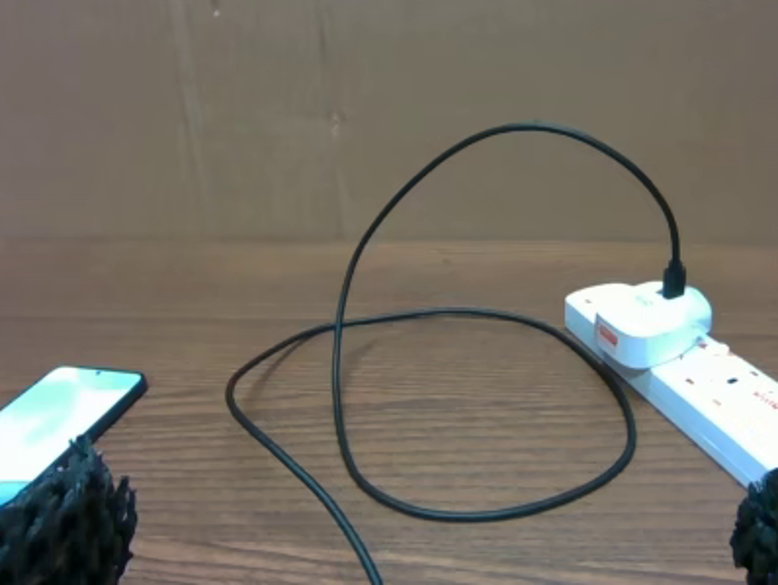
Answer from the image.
Q: how far are the fingertips from the phone?
~39.5 centimetres
